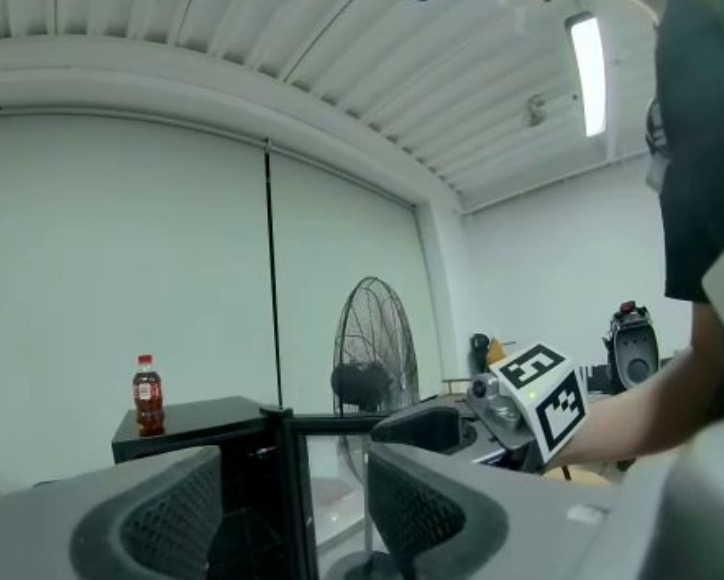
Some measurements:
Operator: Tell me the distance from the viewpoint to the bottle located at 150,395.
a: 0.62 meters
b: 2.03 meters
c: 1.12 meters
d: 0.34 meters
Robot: d
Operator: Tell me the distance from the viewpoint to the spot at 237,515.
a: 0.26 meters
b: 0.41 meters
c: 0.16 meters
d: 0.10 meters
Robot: b
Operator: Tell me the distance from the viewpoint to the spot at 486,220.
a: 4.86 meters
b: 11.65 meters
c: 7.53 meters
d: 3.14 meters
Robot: d
